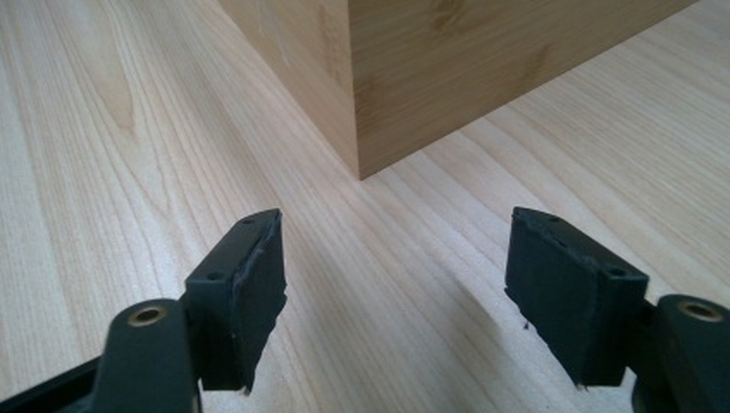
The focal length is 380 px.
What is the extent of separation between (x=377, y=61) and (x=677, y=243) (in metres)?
0.12

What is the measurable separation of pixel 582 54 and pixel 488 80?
0.06 metres

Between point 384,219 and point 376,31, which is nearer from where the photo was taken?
point 376,31

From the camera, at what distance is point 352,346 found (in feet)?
0.36

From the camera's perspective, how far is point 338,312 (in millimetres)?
116

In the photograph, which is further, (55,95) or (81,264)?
(55,95)

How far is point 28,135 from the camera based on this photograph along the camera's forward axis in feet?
0.52

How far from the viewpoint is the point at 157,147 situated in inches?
6.05

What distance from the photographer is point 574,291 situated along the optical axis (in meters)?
0.07

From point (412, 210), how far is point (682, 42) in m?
0.16

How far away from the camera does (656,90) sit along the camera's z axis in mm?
162

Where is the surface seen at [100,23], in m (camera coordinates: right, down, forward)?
(-0.143, -0.100, 0.202)

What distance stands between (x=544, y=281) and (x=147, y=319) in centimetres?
7.7

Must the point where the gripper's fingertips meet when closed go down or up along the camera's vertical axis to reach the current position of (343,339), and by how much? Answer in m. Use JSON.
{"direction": "down", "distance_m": 0.033}

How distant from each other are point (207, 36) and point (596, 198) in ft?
0.64

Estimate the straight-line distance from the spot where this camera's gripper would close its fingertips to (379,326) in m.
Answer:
0.03

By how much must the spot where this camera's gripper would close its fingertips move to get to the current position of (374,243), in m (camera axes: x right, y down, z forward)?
(-0.005, 0.006, 0.015)

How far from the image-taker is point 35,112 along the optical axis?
167mm

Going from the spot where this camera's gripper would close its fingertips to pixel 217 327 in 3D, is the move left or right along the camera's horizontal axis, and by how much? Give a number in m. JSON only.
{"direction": "left", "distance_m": 0.034}

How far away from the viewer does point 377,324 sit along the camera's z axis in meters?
0.11

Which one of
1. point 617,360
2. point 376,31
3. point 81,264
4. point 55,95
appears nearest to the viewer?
point 617,360

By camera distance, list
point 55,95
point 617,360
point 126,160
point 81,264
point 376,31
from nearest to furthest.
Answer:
point 617,360, point 376,31, point 81,264, point 126,160, point 55,95

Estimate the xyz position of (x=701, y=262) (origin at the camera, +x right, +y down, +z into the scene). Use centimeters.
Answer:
(10.9, 1.8, 12.1)

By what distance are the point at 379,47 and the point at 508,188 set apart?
72mm

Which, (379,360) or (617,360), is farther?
(379,360)

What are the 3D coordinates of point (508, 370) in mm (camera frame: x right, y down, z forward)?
(41, 47, 106)

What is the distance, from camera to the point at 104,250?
130mm
